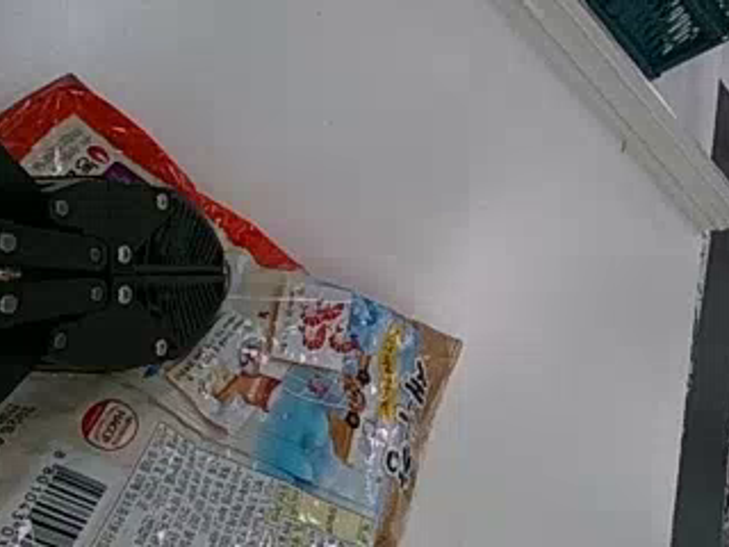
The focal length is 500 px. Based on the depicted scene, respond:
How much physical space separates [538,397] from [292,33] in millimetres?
269

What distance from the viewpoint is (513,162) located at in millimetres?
349

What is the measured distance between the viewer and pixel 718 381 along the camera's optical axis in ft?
6.42

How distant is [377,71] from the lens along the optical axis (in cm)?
29.9

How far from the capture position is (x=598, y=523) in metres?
0.33

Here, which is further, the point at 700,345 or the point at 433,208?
the point at 700,345

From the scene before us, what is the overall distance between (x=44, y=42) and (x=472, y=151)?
240mm

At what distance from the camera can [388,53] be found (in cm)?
30.6

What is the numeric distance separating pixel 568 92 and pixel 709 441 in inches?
79.08

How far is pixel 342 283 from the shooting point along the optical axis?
0.26m

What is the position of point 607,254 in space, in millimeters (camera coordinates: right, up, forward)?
(194, 16, 389)

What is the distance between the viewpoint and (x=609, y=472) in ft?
1.14

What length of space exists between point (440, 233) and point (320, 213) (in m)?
0.08

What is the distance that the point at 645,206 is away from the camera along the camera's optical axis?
1.415ft

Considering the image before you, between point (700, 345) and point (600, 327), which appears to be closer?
point (600, 327)

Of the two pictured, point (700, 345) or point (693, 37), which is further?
point (700, 345)

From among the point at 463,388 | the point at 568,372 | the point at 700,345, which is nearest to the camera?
the point at 463,388

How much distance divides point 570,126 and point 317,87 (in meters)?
0.23

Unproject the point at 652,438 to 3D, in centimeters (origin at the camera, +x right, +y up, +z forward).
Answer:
(22.6, -12.9, 38.0)

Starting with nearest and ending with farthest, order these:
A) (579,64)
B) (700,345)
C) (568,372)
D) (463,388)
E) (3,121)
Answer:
(3,121)
(463,388)
(568,372)
(579,64)
(700,345)

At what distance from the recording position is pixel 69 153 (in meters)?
0.20

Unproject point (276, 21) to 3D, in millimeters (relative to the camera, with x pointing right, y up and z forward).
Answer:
(-48, 137, 269)

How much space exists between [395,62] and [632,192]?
0.25m
